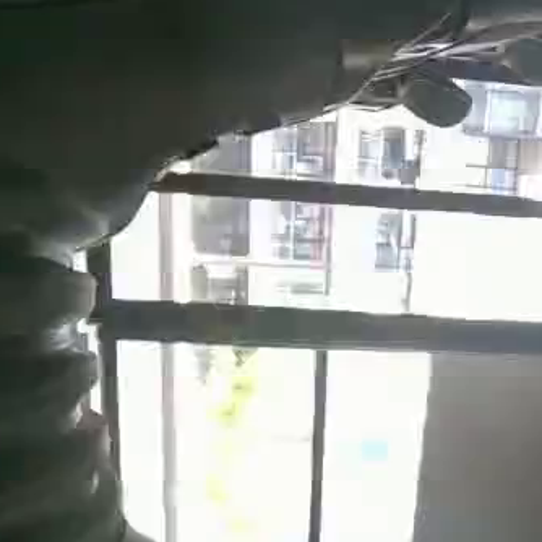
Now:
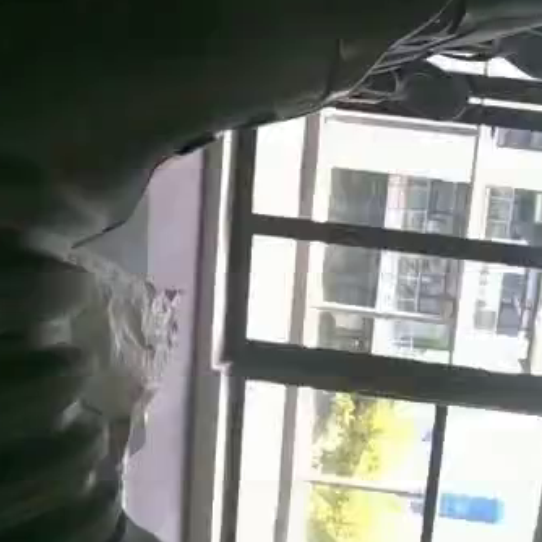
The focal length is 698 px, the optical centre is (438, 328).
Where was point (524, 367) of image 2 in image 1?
[405, 307]
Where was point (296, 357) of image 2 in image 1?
[169, 314]
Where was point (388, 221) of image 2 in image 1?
[256, 165]
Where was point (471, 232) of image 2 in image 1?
[342, 174]
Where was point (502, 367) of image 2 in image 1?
[382, 309]
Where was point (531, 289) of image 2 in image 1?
[406, 227]
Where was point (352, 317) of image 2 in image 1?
[226, 267]
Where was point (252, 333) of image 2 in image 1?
[119, 292]
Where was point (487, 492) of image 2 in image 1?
[371, 430]
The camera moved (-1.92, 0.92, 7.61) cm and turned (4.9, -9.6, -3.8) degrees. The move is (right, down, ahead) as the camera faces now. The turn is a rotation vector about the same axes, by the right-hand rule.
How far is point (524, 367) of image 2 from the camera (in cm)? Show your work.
Same point in image 1: (405, 307)
Lens distortion: small
Without the rotation = (405, 307) rotated by (-4.9, 9.6, 3.8) degrees = (522, 369)
Shift in x = 522 - 524 = -2 px, too small to triangulate
Depth ~ 281.4 cm
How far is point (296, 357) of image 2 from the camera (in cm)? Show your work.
Same point in image 1: (169, 314)
Lens distortion: small
Without the rotation = (169, 314) rotated by (-4.9, 9.6, 3.8) degrees = (296, 360)
Shift in y = 360 - 357 = 3 px, too small to triangulate
Depth ~ 287.2 cm
